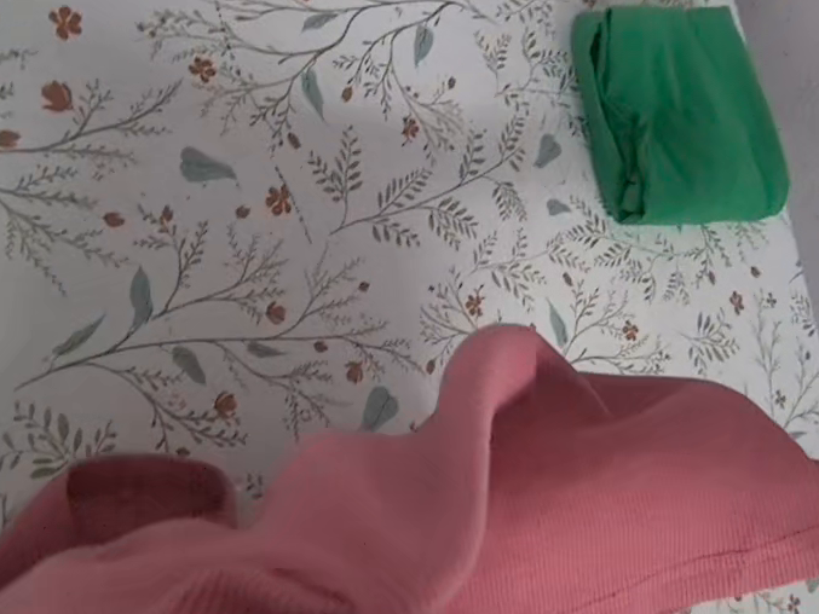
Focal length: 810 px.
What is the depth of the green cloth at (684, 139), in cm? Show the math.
Physical size ≈ 15.6 cm
Opposite edges: (661, 7), (699, 224)
Apparent size = √((699 - 661)² + (224 - 7)²) = 220 px
Depth = focal length × physical size / apparent size = 810 × 15.6 / 220 = 57.4 cm
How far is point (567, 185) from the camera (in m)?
0.572
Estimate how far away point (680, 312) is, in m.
0.597
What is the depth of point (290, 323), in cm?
44.0
